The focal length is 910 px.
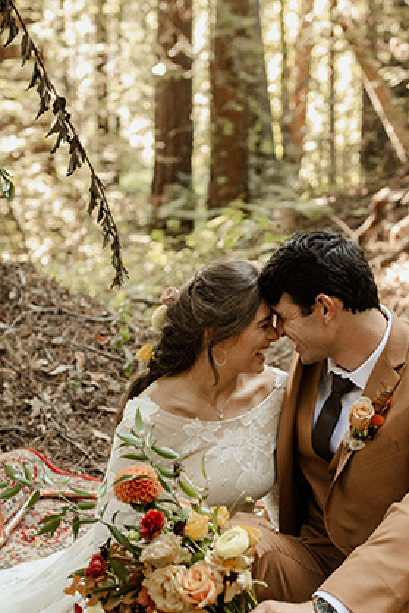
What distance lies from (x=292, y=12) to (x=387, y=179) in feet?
15.7

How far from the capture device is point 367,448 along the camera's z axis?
2.62m

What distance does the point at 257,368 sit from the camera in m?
2.88

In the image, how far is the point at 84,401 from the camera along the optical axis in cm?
526

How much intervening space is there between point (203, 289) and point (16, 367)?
2.89 metres

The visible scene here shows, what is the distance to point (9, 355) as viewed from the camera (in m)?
5.53

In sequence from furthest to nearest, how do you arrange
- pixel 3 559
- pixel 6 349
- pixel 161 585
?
1. pixel 6 349
2. pixel 3 559
3. pixel 161 585

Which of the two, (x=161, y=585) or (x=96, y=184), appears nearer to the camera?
(x=161, y=585)

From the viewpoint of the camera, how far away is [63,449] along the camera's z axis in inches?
192

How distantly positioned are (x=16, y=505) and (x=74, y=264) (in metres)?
4.64

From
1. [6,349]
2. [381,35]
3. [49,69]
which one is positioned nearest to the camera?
[6,349]

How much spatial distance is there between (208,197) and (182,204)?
283mm

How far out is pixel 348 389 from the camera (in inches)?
110

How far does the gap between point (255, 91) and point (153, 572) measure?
791 cm

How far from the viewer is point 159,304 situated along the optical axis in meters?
6.49

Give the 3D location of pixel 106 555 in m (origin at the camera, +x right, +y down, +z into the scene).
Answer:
(-0.22, 0.55, 2.00)

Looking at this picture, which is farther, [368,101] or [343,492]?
[368,101]

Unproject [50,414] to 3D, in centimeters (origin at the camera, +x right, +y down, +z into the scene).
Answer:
(-86, 60, 510)

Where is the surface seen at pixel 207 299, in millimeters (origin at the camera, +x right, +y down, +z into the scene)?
(10, -19, 2781)

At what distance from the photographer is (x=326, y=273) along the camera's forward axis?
2648mm

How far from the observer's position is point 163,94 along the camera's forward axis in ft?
31.4

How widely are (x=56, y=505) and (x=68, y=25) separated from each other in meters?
6.62

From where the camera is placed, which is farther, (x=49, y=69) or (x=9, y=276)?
(x=49, y=69)
